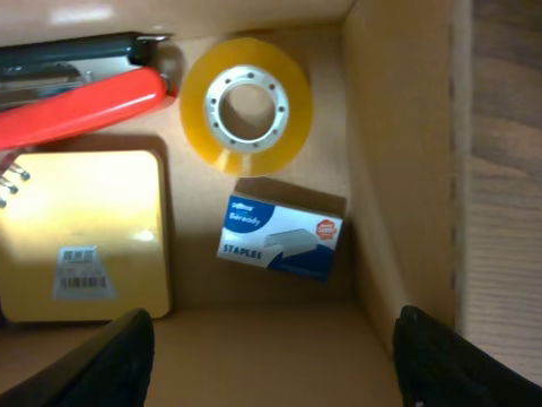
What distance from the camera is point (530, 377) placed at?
0.640ft

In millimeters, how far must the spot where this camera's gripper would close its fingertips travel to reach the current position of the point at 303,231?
76

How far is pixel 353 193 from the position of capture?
0.558 feet

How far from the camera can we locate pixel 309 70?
0.167 m

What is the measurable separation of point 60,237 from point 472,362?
168mm

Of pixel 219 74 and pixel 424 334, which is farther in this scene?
pixel 219 74

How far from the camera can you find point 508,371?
0.204 ft

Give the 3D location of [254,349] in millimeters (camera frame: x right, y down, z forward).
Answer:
(-7, 60, 150)

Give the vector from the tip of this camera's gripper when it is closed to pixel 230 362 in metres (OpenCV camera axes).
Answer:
(-0.015, 0.028, 0.049)

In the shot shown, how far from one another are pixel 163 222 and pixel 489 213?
0.517 feet

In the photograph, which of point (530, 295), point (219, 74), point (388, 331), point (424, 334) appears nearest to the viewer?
point (424, 334)

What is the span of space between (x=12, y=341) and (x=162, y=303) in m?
0.071

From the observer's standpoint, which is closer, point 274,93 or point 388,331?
point 388,331

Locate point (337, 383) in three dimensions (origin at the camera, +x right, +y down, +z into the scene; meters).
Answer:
(0.023, 0.063, 0.129)

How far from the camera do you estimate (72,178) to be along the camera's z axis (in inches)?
6.40

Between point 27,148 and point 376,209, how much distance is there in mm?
156

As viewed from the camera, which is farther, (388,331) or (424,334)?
(388,331)

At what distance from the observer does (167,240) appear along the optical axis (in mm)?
177

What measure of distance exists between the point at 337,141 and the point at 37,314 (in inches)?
6.44

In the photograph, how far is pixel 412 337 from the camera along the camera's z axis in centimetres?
8.4

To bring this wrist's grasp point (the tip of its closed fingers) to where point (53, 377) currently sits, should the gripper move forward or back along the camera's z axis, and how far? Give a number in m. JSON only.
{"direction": "back", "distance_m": 0.034}

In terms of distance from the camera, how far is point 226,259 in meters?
0.170

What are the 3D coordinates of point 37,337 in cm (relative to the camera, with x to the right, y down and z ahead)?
(-11.0, 6.3, 17.1)

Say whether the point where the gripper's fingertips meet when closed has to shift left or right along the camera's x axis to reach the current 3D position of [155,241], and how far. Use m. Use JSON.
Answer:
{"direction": "left", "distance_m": 0.053}

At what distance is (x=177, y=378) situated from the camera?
0.136m

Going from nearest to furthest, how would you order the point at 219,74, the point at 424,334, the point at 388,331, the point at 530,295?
the point at 424,334 < the point at 388,331 < the point at 219,74 < the point at 530,295

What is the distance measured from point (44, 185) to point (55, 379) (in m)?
0.128
